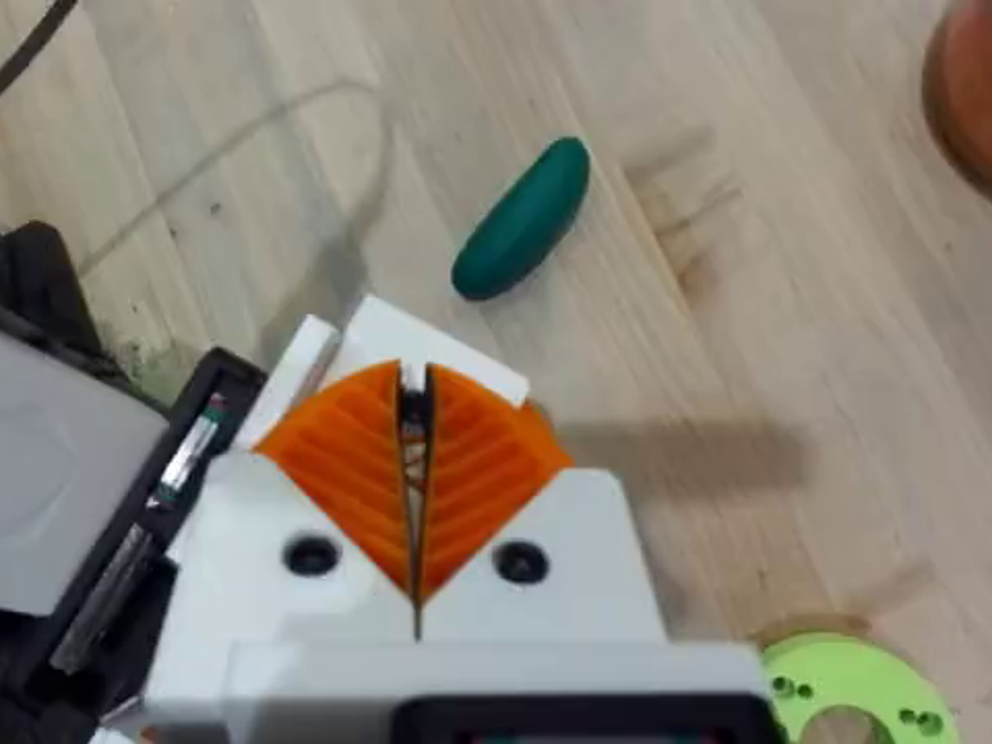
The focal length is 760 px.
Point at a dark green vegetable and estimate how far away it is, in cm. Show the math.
Location: (519, 234)
Edge pixels: (465, 297), (586, 151)
Apparent size = √((586 - 465)² + (297 - 151)²) = 190 px
True size ≈ 8.9 cm
Distance from the camera = focal length × true size / apparent size = 760 × 8.9 / 190 = 35.6 cm
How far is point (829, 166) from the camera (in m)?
0.359
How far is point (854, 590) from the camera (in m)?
0.342
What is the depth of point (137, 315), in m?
0.410
